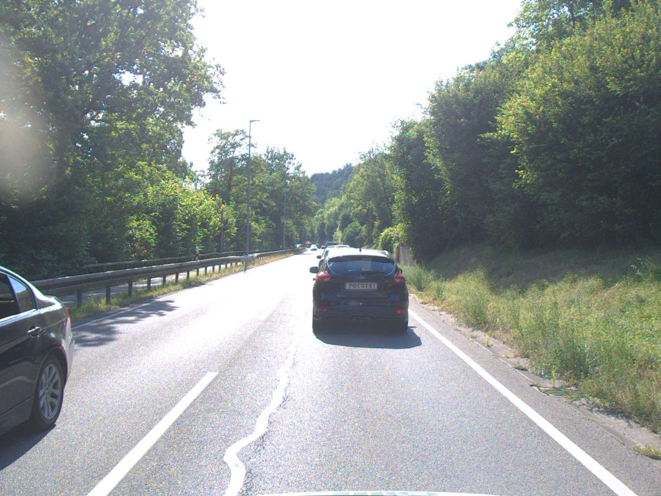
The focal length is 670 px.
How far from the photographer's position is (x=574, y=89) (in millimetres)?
16826

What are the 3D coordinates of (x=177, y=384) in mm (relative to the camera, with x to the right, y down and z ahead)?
(-1702, 1449, 7499)

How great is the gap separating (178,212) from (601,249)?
84.1ft

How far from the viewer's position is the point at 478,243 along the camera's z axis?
3169 cm

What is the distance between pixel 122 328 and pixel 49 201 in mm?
15074

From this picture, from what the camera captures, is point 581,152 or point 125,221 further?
point 125,221

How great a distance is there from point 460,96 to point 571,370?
17.3m

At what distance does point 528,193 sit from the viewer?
18997mm

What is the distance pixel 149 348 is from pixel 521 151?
11658mm

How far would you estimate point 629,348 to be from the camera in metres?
8.13

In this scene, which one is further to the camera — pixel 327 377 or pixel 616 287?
pixel 616 287

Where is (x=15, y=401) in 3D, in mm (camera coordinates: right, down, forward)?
(-2346, 1087, 5043)

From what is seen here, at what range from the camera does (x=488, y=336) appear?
455 inches

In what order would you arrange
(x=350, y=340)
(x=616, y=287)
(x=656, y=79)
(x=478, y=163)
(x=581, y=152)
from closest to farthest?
(x=350, y=340) < (x=616, y=287) < (x=656, y=79) < (x=581, y=152) < (x=478, y=163)

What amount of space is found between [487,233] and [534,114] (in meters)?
11.6

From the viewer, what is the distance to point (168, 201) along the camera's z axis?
3724cm

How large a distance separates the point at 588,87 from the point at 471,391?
1060 cm

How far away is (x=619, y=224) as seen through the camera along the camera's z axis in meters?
16.0

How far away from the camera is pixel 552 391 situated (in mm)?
7208

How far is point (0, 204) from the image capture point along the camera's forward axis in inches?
776

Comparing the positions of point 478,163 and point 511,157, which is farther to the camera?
point 478,163

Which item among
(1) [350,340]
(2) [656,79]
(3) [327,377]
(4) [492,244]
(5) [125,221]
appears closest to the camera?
(3) [327,377]

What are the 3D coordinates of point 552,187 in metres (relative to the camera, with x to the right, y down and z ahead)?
(6.05, -1.56, 18.00)
